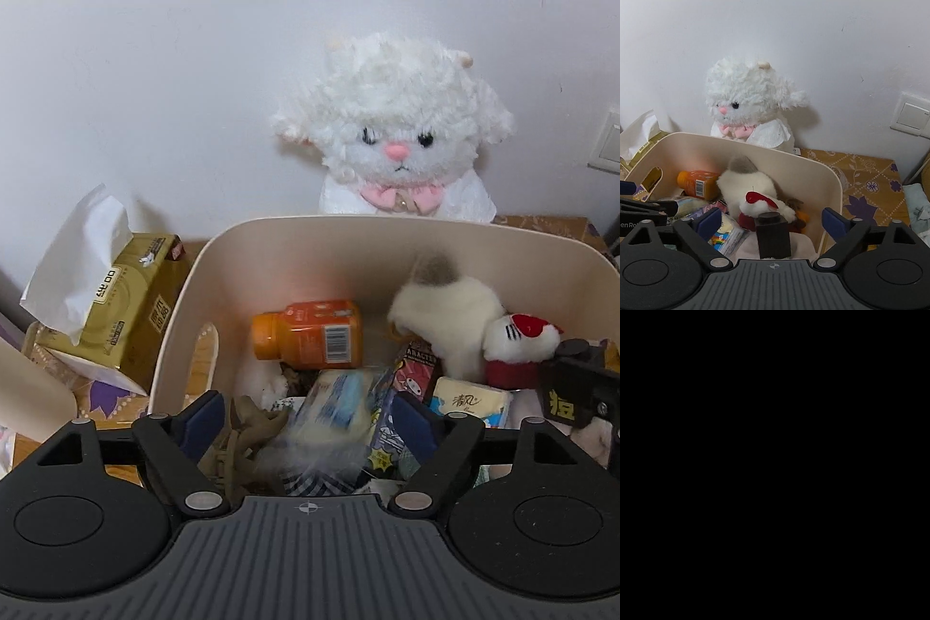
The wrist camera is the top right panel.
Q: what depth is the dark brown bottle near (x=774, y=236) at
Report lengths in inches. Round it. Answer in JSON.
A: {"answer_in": 7}
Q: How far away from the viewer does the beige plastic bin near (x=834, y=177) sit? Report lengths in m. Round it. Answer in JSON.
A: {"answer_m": 0.21}
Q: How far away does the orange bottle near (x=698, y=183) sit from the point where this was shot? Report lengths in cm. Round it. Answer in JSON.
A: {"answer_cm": 29}
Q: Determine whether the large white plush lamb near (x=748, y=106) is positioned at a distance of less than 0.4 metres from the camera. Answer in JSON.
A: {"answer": true}
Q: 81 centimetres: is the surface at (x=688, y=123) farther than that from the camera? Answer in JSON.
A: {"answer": false}
